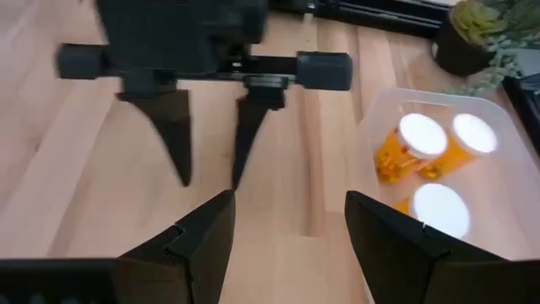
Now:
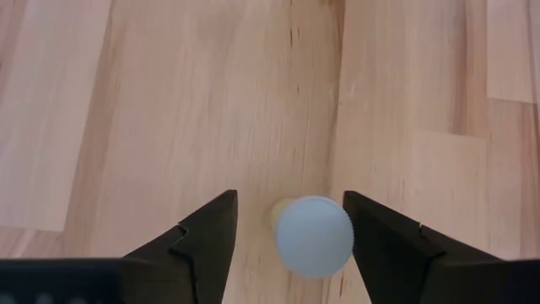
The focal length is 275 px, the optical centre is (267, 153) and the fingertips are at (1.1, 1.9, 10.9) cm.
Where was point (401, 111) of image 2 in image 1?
[270, 222]
